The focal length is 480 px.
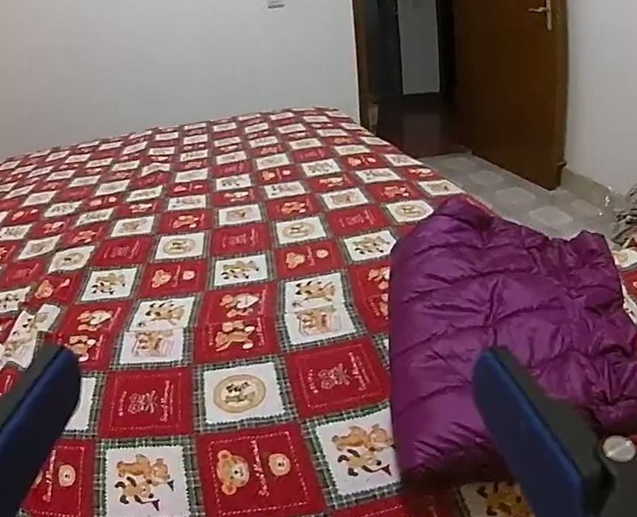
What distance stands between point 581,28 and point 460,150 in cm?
136.3

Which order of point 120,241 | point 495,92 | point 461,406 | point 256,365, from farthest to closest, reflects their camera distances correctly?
point 495,92 → point 120,241 → point 256,365 → point 461,406

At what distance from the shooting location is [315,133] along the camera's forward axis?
4.346ft

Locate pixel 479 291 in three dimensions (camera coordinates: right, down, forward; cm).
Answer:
(15.6, 3.3, 44.1)

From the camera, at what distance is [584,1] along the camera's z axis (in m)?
1.81

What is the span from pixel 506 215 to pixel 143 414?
6.667 feet

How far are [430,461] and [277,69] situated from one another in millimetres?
2383

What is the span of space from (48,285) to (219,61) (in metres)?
1.95

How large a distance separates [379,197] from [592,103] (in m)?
1.79

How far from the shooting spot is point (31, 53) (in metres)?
1.94

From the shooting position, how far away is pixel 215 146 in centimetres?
129.7

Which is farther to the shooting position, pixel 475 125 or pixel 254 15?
pixel 475 125

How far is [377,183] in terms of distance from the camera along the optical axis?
939 mm

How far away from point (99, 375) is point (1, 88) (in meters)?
2.28

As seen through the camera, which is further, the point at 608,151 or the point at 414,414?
the point at 608,151

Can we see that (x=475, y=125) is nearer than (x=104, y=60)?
No

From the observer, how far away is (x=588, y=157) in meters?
2.11

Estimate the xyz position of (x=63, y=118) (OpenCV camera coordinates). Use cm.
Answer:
(-132.6, -71.6, 214.7)

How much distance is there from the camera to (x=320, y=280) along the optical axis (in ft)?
2.09

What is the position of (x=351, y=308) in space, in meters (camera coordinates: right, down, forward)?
(0.040, 0.061, 0.574)

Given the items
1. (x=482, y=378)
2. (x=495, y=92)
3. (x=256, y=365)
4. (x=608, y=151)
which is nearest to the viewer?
(x=482, y=378)

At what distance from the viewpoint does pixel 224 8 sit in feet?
7.10

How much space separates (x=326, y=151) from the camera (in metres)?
1.15
